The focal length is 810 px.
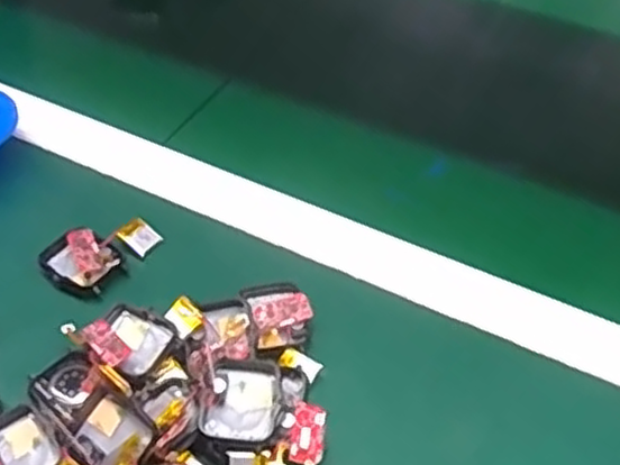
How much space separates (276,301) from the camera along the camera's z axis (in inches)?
17.28

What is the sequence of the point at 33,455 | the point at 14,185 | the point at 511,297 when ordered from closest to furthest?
the point at 33,455 < the point at 511,297 < the point at 14,185

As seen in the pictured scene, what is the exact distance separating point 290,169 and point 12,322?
21.5 cm

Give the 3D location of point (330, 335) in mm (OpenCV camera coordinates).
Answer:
(11, 57, 449)

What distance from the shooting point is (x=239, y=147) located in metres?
0.573

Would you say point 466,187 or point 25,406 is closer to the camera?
point 25,406

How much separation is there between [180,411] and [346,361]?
0.323ft

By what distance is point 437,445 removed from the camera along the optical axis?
0.408 m

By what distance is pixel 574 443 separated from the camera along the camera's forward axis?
0.407 metres

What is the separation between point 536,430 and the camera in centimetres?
41.2

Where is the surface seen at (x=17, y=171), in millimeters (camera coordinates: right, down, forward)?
(-191, -40, 522)

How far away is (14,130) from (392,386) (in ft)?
0.966

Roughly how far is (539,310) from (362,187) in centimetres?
15.2

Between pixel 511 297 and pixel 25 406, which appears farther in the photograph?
pixel 511 297

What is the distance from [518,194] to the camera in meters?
0.516

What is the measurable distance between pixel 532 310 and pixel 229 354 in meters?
0.172

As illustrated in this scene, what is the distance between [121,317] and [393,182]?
0.690ft

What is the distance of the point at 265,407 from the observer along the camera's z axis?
0.389m

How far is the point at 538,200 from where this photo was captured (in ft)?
1.679

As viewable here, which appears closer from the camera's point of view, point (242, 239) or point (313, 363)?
point (313, 363)

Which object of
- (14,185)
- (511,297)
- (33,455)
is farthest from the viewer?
(14,185)

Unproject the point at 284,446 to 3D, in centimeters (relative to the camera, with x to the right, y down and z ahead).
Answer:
(-1.2, 9.9, 37.1)

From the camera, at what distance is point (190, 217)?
49.8 centimetres
